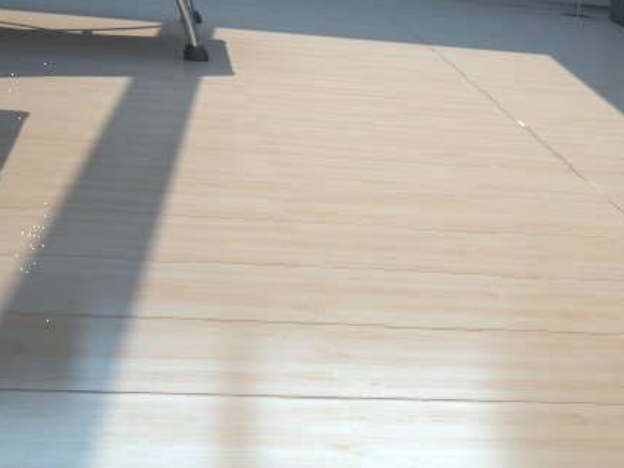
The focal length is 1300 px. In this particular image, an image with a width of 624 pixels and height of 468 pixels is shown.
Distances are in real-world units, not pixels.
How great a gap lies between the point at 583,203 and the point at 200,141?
84cm

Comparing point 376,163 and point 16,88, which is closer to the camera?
point 376,163

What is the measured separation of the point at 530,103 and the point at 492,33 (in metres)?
1.48

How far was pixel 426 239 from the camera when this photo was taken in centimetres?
232

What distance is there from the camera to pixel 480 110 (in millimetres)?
3524

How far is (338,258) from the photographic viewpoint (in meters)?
2.17

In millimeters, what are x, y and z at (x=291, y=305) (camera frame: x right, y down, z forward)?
(-29, 104, 1940)

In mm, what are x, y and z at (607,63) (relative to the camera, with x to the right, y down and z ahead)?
(1067, -613, 4616)

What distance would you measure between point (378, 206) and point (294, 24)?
2.41 metres

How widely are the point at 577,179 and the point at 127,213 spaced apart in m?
1.06

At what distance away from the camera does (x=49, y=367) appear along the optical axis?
1663 mm

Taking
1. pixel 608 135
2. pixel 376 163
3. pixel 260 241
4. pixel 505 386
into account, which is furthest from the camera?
pixel 608 135

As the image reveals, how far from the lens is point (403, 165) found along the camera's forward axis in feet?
9.32

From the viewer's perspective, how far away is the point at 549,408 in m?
1.66

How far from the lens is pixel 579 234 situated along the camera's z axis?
244 cm

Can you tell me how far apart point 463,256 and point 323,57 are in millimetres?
1977

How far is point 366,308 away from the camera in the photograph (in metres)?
1.96

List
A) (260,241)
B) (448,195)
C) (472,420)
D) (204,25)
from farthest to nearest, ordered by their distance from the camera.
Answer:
(204,25) > (448,195) > (260,241) > (472,420)

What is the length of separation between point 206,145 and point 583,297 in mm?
1045

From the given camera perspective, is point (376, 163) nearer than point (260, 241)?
No

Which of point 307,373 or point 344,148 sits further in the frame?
point 344,148

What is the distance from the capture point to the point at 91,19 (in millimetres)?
4404

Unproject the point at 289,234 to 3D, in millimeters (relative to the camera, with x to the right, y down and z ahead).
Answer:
(-37, -1, 2281)
